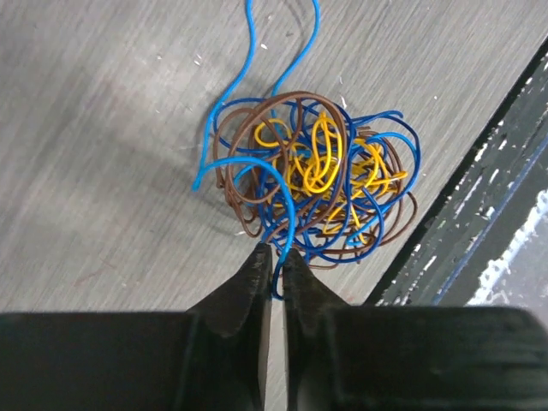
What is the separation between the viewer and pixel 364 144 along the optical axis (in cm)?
16.7

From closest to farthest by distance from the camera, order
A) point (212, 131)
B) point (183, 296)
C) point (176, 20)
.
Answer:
point (176, 20), point (212, 131), point (183, 296)

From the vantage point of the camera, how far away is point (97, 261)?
0.187m

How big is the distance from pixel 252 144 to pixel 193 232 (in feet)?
0.195

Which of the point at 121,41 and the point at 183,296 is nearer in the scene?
the point at 121,41

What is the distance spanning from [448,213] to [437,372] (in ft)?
0.934

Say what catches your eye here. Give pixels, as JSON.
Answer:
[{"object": "blue strand", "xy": [290, 215]}, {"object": "cables", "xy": [321, 175]}]

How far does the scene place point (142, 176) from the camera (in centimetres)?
18.1

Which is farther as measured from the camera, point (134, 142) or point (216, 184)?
point (216, 184)

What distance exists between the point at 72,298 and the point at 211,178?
3.66 inches

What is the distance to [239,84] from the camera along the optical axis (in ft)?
0.606

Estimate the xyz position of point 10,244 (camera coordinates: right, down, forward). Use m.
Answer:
(-0.119, 0.018, 0.168)

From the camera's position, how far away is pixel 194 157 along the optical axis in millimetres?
189

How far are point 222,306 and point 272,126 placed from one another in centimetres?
10.3

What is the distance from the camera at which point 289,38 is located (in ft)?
0.614

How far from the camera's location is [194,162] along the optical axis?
0.190 metres

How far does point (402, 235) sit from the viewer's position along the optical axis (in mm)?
274

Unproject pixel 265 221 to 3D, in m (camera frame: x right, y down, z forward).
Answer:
(-0.004, 0.008, 0.188)
